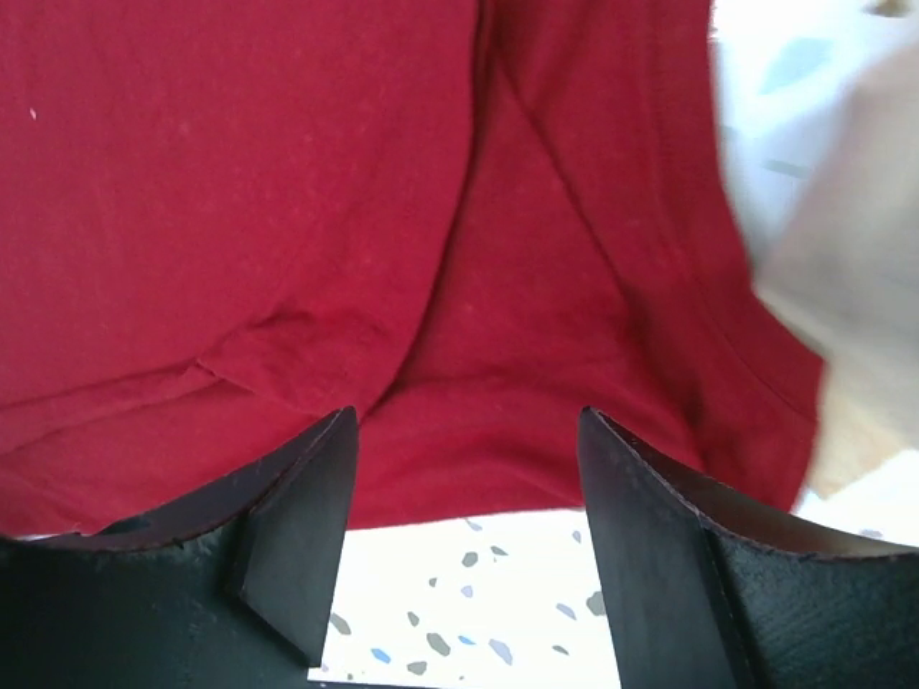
What's the left-right separation from the fingertips to the red cloth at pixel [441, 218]? Use meters. A rough figure will do. For the red cloth: 0.01 m left.
How far ahead of the fingertips, along the gripper's axis, is the red cloth? Use meters. A rough figure will do. 0.10 m or so.
